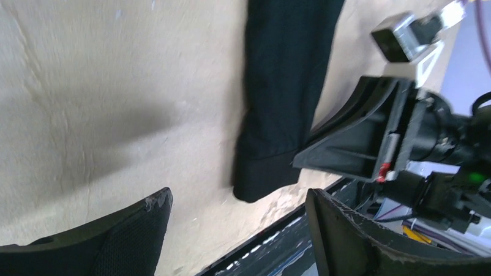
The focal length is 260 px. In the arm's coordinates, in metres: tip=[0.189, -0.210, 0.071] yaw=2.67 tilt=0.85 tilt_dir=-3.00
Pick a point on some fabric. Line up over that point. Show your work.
Fabric: at (291, 26)
Going straight down, the gripper lands at: (186, 158)
Offset right in the image ≈ 0.091 m
Offset up in the image ≈ 0.092 m
Image right, in the arm's axes = (cos(yaw), sin(yaw)) = (cos(2.67), sin(2.67)) = (-0.891, 0.454)
Image up, in the arm's axes = (-sin(yaw), cos(yaw)) = (-0.454, -0.891)
Move = offset right × image right + offset up × image up = 0.091 × (-0.891, 0.454) + 0.092 × (-0.454, -0.891) = (-0.123, -0.041) m
Goal = tip + move = (0.189, -0.210) + (-0.123, -0.041) = (0.066, -0.251) m
Distance to move = √((-0.123)² + (-0.041)²) = 0.130 m
Lined up to begin with (within 0.02 m)? 0.130 ≥ 0.02, so no
